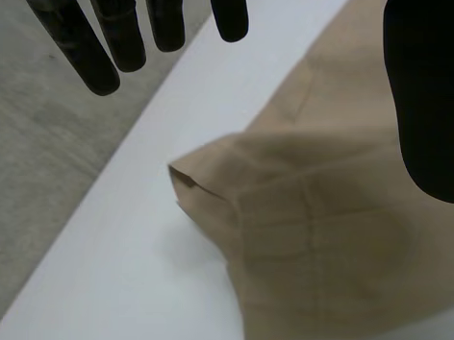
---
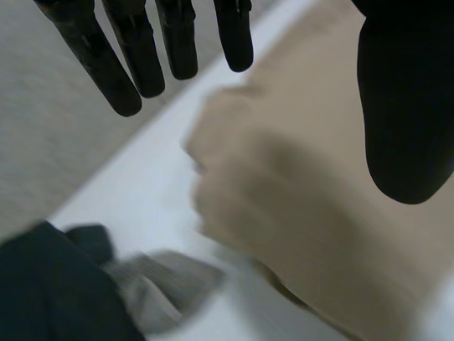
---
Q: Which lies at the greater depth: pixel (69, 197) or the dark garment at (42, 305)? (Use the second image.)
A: Farther: pixel (69, 197)
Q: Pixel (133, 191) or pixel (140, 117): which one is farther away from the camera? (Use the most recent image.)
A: The more distant is pixel (140, 117).
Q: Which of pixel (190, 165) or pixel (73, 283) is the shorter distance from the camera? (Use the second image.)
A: The closer one is pixel (73, 283).
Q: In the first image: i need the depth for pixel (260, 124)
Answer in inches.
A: Around 13.5 inches.
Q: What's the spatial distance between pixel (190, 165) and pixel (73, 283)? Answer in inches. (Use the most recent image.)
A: Just about 7.7 inches.
